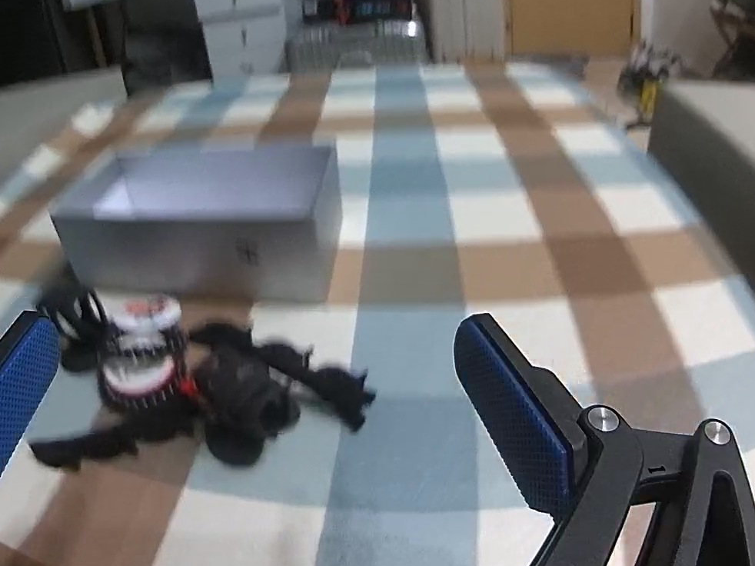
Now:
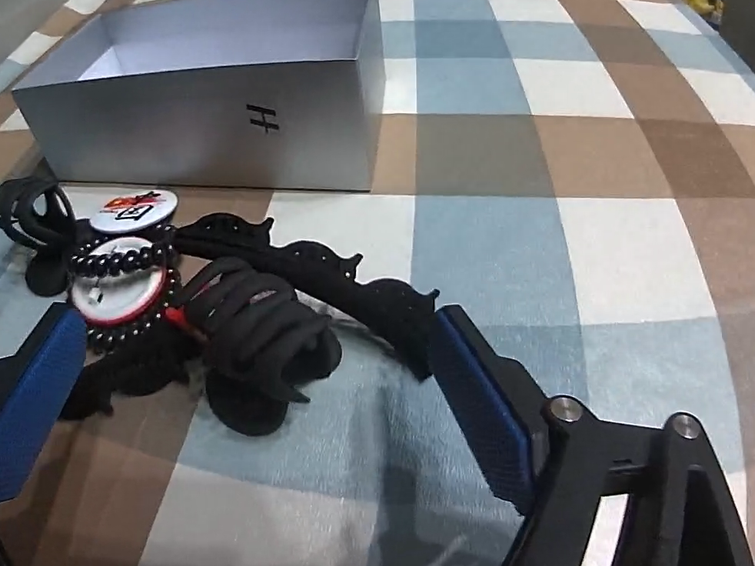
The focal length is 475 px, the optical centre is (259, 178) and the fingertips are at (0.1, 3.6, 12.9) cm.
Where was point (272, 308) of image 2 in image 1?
[253, 375]
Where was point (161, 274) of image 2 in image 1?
[172, 361]
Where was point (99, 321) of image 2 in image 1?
[126, 393]
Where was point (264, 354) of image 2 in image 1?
[248, 405]
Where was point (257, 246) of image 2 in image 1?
[241, 341]
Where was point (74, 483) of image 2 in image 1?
[105, 504]
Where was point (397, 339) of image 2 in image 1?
[338, 404]
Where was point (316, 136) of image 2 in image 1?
[285, 264]
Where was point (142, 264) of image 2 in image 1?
[158, 353]
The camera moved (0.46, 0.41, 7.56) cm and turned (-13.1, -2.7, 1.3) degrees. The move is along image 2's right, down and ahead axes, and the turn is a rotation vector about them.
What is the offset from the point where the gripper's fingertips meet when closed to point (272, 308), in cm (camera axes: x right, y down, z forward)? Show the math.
Match in image 1: (253, 375)
Lens distortion: too large to triangulate
Depth by eye ≈ 12.3 cm
Right of the camera = (x − centre x) × depth / focal length = (272 − 259) × 12.3 / 475 = 0.3 cm
Down from the camera = (y − centre y) × depth / focal length = (308 − 178) × 12.3 / 475 = 3.4 cm
Offset = (right, down, depth) − fingertips = (0.3, 3.4, 12.3) − (0.1, 3.6, 12.9) = (0.2, -0.2, -0.6) cm
Between the fingers? yes
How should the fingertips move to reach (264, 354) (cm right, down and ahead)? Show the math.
Match in image 1: (248, 405)
Lens distortion: too large to triangulate
Depth by eye ≈ 11.9 cm
Right of the camera ≈ 0.1 cm
Down from the camera ≈ 4.6 cm
Offset = (right, down, depth) − fingertips = (0.1, 4.6, 11.9) − (0.1, 3.6, 12.9) = (0.0, 1.0, -1.0) cm
Between the fingers? yes
